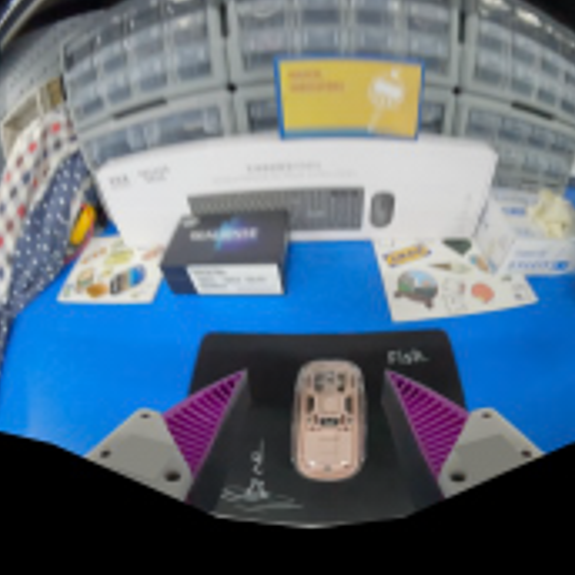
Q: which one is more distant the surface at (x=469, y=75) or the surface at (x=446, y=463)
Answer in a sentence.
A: The surface at (x=469, y=75) lies farther out.
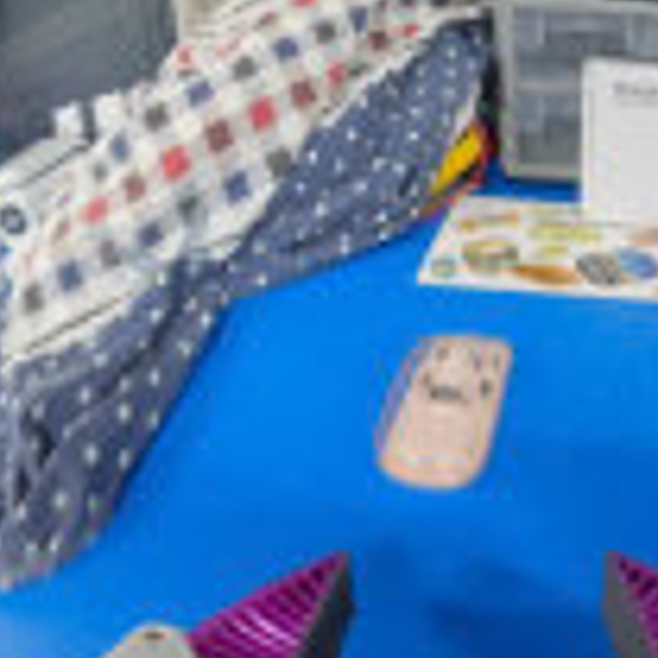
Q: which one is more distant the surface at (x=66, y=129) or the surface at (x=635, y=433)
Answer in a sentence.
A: The surface at (x=66, y=129) lies farther out.
